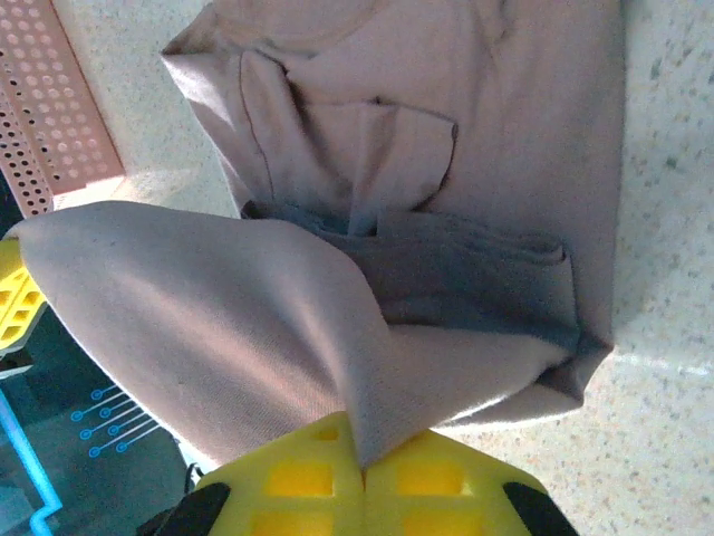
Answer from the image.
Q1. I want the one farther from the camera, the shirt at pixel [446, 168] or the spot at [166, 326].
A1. the shirt at pixel [446, 168]

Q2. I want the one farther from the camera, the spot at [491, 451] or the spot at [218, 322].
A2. the spot at [491, 451]

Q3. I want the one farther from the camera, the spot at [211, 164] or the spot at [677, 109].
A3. the spot at [211, 164]

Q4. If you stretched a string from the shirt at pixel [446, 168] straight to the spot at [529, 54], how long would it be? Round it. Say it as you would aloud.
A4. six centimetres

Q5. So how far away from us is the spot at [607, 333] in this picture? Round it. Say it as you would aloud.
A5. eighteen centimetres

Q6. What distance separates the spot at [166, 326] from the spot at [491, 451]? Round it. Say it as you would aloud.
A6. twenty centimetres

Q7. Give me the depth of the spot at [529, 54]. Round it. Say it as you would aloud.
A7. seventeen centimetres

